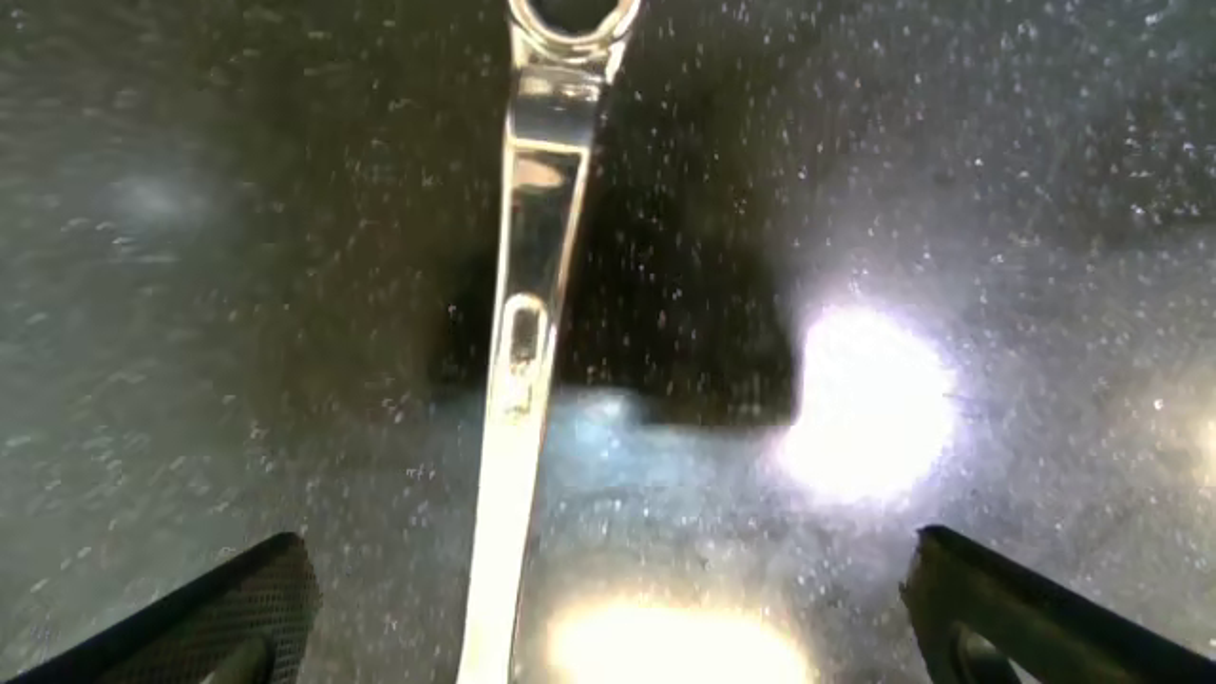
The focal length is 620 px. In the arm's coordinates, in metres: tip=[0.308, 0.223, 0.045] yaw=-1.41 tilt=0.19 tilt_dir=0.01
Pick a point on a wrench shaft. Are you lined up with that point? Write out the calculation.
Wrench shaft: pixel (525, 342)
Spot straight below the gripper: (602, 462)
Error right in the picture ~ -0.016 m
Error up in the picture ~ 0.026 m
Picture right, in the arm's axes = (cos(yaw), sin(yaw)) = (cos(-1.41), sin(-1.41)) = (0.160, -0.987)
Picture up, in the arm's axes = (-sin(yaw), cos(yaw)) = (0.987, 0.160)
Move = error right * picture right + error up * picture up = -0.016 * (0.160, -0.987) + 0.026 * (0.987, 0.160) = (0.023, 0.020) m
New position = tip + move = (0.308, 0.223) + (0.023, 0.020) = (0.331, 0.243) m
Distance to move = sqrt(0.023**2 + 0.020**2) = 0.030 m
Lined up (within 0.02 m)? 0.030 >= 0.02, so no
